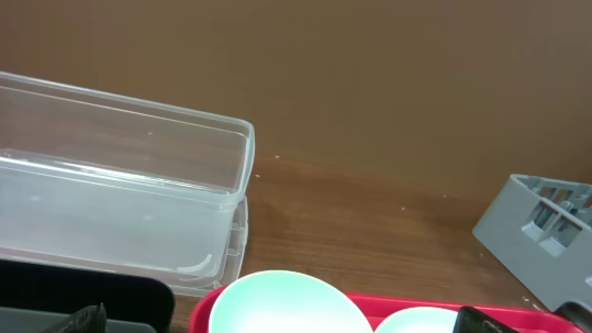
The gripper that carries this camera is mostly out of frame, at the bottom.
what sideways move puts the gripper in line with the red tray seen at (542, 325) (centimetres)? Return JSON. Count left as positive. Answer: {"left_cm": -27.6}
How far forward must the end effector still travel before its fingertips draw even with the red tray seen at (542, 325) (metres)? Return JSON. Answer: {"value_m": 0.208}
